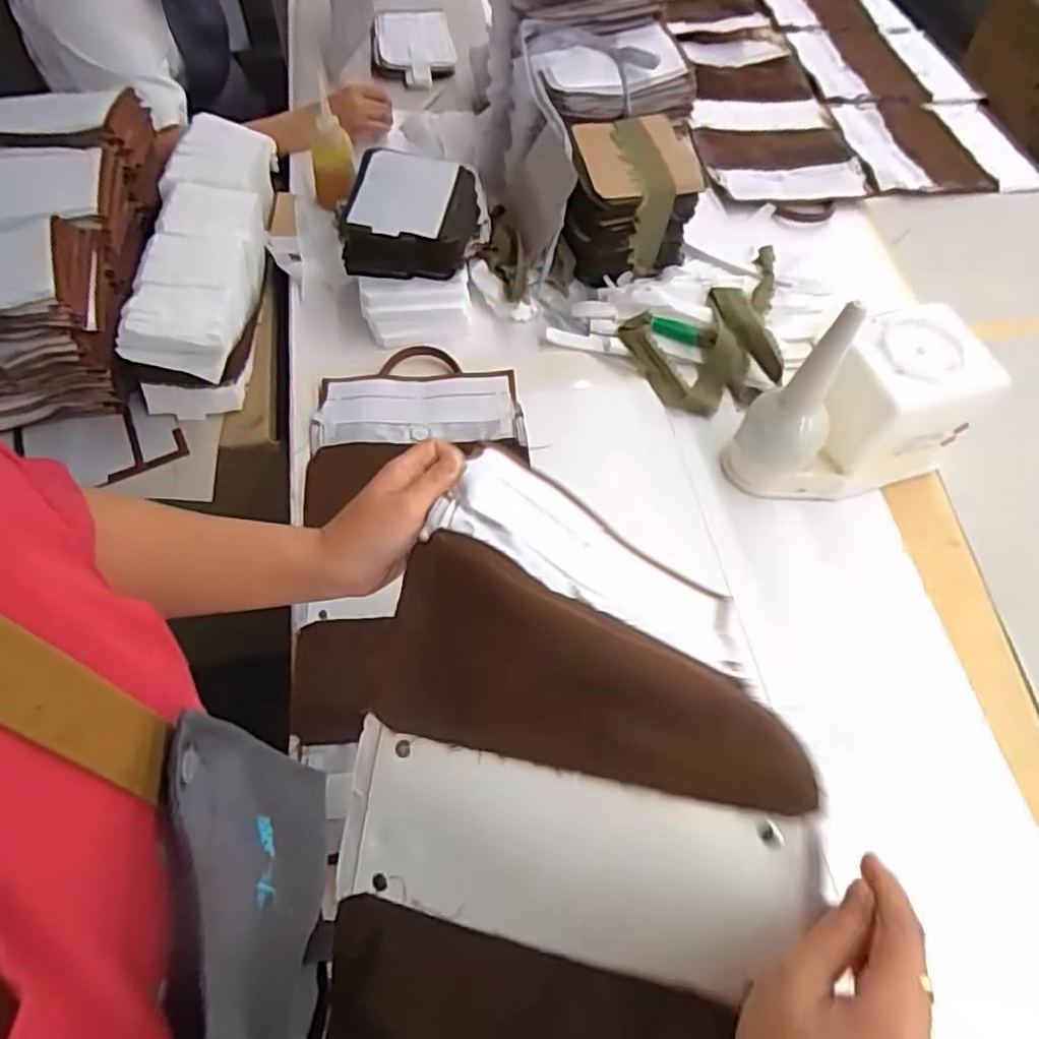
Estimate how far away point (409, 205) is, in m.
0.800
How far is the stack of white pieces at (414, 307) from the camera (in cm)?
85.6
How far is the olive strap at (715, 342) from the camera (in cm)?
87.4
